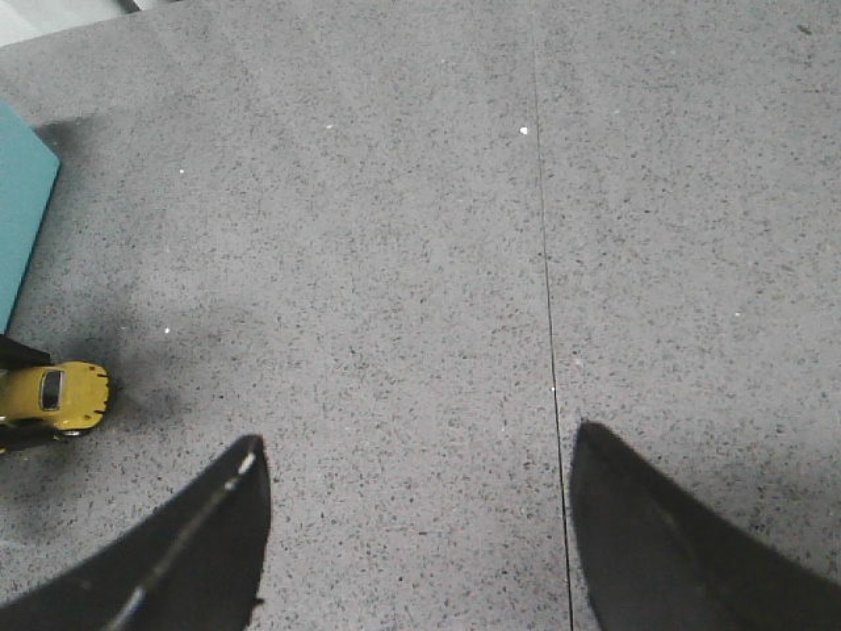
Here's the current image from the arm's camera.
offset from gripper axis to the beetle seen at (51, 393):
left 228 mm; down 122 mm
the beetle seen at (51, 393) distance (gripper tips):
362 mm
